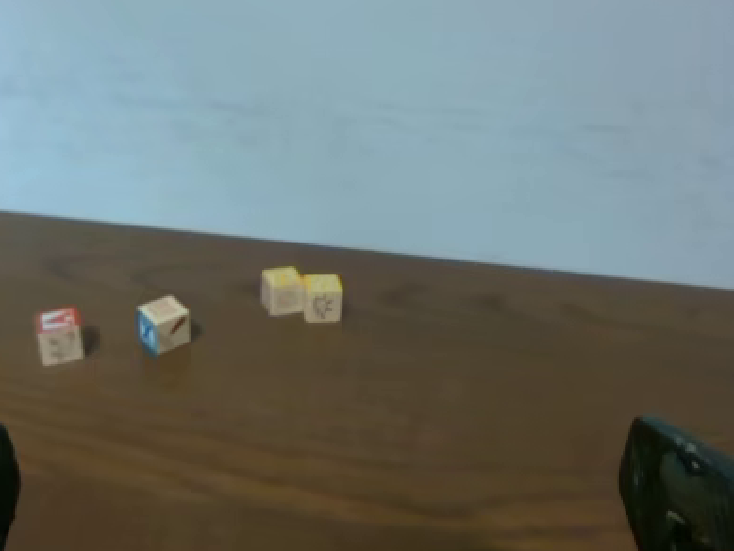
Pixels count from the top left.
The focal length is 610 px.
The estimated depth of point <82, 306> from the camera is 501 millimetres.
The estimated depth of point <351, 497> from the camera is 363 millimetres.
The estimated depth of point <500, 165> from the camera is 587 millimetres.
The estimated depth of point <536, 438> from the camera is 421 millimetres.
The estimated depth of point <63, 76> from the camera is 572 millimetres.
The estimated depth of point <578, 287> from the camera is 611 millimetres.
